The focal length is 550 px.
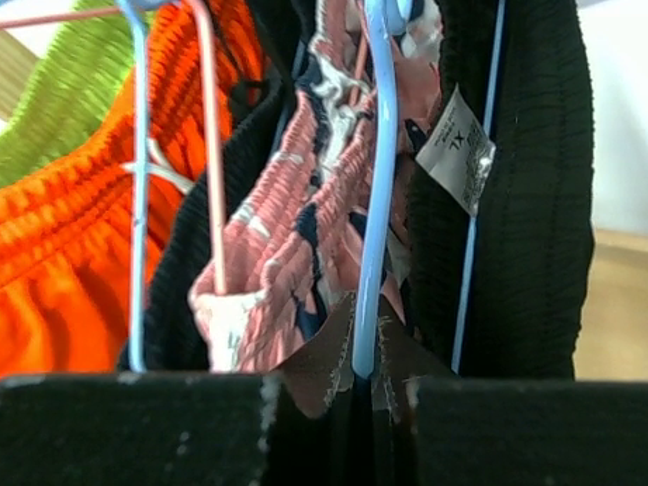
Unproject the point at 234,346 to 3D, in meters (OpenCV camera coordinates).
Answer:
(-0.033, 0.038, 0.208)

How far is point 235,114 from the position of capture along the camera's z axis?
28.9 centimetres

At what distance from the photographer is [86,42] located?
0.351 m

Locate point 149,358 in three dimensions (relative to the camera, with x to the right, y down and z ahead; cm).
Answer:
(-6.6, 4.4, 21.7)

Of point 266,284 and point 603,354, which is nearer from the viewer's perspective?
point 266,284

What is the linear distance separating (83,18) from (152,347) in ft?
0.742

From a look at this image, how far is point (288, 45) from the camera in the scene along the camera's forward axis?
0.287 m

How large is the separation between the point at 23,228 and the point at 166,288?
10.8 centimetres

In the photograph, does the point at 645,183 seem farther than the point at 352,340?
Yes

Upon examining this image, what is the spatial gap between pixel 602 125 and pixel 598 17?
0.163 m

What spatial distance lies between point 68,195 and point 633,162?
0.562 meters

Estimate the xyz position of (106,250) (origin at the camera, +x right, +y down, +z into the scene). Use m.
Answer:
(-0.124, 0.005, 0.328)

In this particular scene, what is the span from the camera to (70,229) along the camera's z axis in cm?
30.8

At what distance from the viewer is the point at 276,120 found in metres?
0.280

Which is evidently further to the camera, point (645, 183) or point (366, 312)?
point (645, 183)

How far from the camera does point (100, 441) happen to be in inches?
1.42

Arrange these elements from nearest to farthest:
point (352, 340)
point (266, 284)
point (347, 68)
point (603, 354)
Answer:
point (352, 340)
point (266, 284)
point (347, 68)
point (603, 354)

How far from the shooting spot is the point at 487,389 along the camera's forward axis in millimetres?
36

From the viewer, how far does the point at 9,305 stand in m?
0.288

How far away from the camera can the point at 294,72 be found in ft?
0.931

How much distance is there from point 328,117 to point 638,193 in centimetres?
45.2

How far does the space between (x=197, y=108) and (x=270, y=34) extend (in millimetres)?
101

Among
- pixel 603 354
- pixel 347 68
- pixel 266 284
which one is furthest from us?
pixel 603 354
